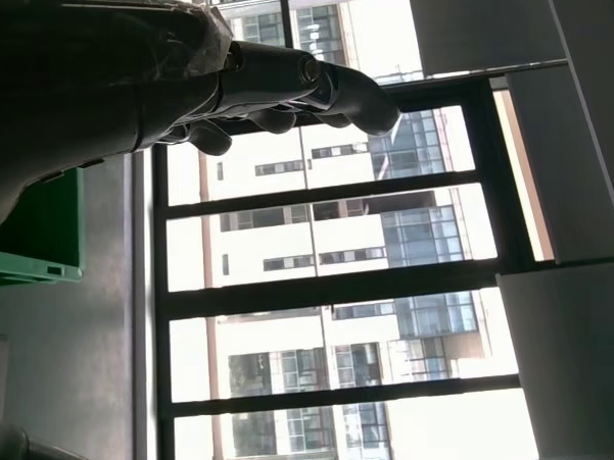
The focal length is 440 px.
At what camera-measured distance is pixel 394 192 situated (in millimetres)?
2872

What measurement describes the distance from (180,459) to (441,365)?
5.347 feet

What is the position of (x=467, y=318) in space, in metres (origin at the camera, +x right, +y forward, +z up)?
(0.935, 2.655, -0.523)

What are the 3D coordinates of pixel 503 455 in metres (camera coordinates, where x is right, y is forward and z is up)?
(1.067, 2.460, -1.235)

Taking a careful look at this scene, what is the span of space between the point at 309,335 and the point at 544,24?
244.7 centimetres

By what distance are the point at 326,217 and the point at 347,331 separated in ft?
2.392

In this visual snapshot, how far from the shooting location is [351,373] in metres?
2.625

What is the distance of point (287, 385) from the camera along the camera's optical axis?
8.638ft

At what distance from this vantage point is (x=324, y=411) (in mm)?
2591

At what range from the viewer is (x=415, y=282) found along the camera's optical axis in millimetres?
2725

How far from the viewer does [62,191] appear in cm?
45.3

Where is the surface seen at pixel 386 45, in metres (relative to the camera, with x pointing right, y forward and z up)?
(0.542, 3.096, 1.269)

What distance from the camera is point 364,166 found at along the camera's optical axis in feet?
9.579

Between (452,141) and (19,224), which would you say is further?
(452,141)

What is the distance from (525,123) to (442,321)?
1.321 meters

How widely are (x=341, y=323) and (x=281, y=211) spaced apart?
0.803 m

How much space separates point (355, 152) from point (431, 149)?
0.486 metres

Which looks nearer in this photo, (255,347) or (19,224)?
(19,224)

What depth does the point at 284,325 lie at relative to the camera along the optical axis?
2717 millimetres

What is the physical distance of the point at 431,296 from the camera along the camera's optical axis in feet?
8.861
